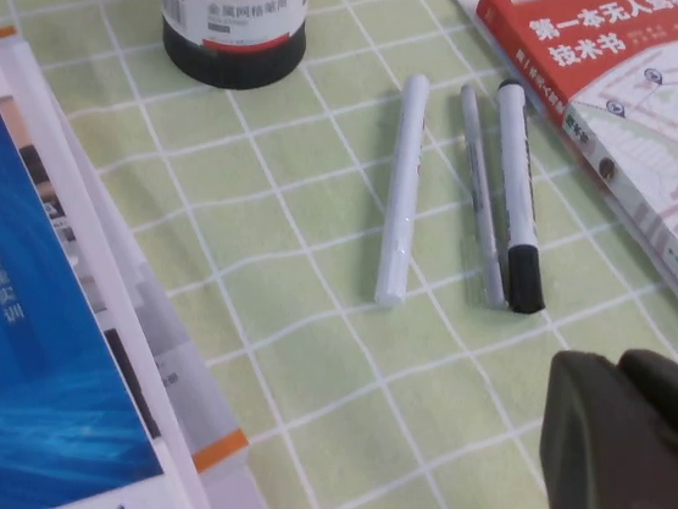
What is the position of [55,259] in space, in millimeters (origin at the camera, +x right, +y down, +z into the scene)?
(-115, 2, 298)

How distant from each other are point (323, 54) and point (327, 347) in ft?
0.624

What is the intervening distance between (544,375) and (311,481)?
4.64 inches

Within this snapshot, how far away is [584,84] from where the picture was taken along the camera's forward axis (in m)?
0.421

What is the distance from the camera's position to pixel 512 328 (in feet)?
1.156

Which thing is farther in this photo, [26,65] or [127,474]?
[26,65]

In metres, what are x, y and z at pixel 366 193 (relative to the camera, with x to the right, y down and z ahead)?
(0.014, -0.032, 0.387)

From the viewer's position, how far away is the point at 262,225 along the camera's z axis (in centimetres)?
36.9

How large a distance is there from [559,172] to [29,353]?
0.925ft

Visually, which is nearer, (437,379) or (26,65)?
(437,379)

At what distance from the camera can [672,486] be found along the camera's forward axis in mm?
74

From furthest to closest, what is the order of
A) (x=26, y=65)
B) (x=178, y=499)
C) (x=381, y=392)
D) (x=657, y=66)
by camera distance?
1. (x=657, y=66)
2. (x=26, y=65)
3. (x=381, y=392)
4. (x=178, y=499)

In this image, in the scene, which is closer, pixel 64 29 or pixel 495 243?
pixel 495 243

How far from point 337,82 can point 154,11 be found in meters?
0.119

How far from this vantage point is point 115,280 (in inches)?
12.25

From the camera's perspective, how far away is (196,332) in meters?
0.335

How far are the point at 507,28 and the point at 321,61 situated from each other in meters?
0.113

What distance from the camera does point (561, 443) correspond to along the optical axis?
0.111 meters

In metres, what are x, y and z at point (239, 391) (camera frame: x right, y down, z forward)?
(-0.043, 0.060, 0.322)

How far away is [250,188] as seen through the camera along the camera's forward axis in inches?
14.97

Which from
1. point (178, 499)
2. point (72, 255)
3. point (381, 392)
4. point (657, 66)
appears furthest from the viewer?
point (657, 66)

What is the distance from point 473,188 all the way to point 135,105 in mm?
188

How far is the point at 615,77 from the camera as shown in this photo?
1.402 ft
